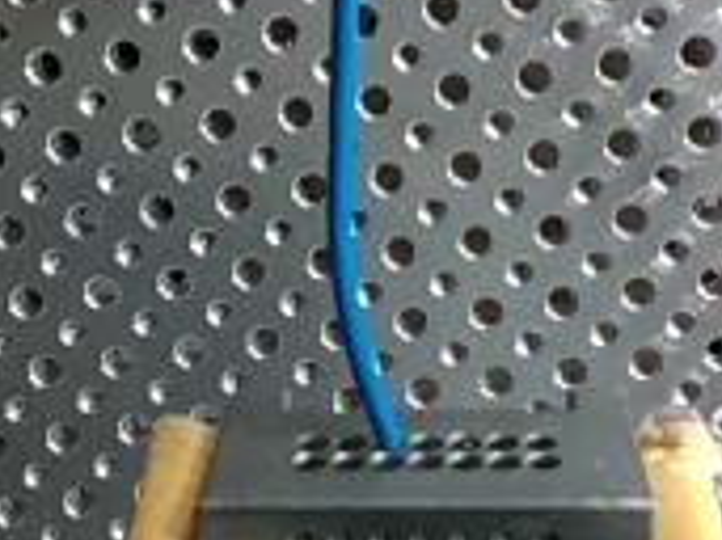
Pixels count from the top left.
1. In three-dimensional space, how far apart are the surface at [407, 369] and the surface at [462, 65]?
Approx. 3.2 inches.
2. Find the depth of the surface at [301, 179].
Approx. 13.0 inches.
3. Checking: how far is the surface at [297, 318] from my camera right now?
Approx. 13.3 inches.
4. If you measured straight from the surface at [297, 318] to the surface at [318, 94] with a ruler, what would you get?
Approx. 2.4 inches.
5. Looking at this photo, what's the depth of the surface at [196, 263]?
Approx. 13.1 inches.
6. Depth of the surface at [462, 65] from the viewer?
Approx. 12.3 inches.
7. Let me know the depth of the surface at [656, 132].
Approx. 12.4 inches.
